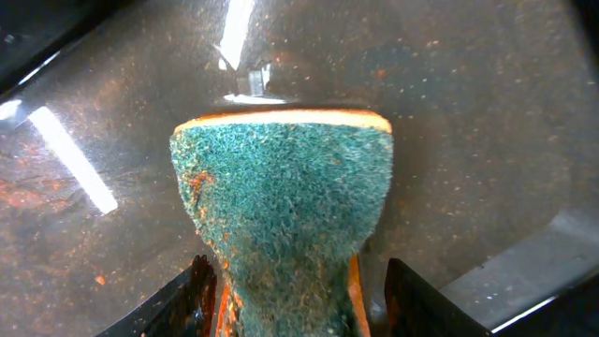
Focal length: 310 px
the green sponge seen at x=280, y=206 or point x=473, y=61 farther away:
point x=473, y=61
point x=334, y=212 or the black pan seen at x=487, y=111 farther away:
black pan seen at x=487, y=111
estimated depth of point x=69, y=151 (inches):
4.0
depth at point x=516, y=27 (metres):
0.101
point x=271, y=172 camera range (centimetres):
7.7
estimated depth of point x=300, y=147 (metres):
0.075
